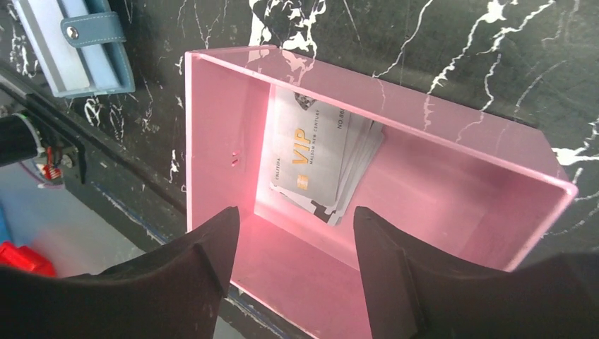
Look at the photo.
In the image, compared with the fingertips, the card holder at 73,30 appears higher.
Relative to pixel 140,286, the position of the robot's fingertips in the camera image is higher.
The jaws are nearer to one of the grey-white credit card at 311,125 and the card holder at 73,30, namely the grey-white credit card.
